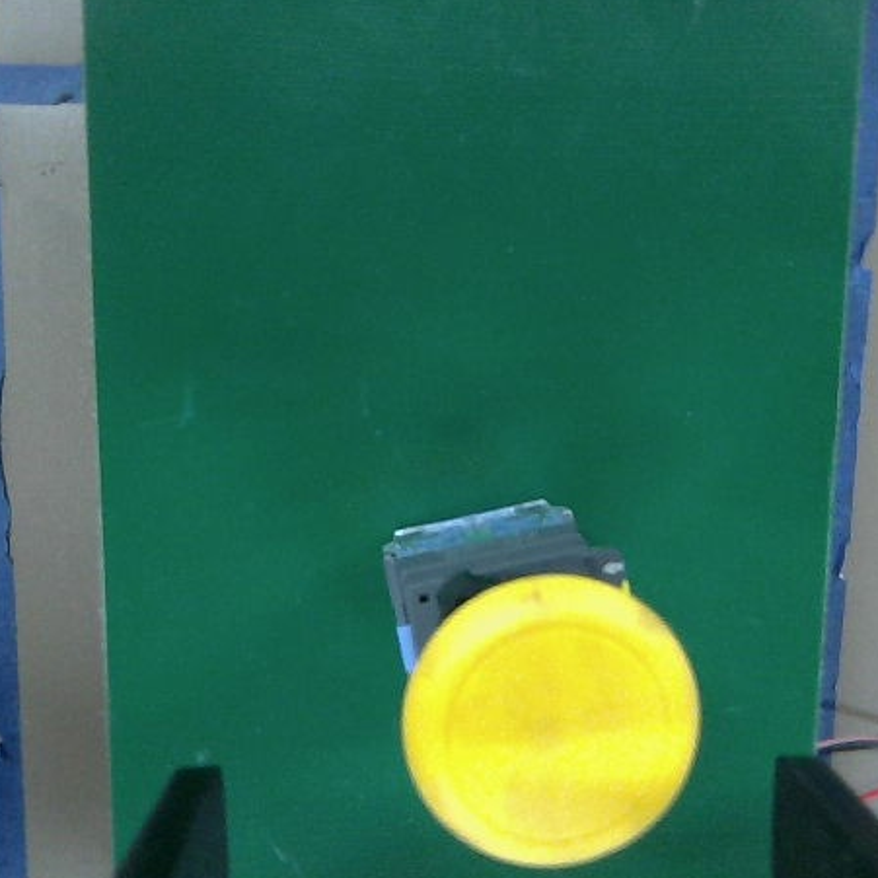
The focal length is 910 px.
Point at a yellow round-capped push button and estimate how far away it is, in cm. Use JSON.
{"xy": [549, 719], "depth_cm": 12.8}
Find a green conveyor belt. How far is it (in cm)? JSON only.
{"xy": [464, 283], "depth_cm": 17.7}
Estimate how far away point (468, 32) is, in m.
0.172
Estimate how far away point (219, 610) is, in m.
0.181
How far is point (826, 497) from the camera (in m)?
0.184
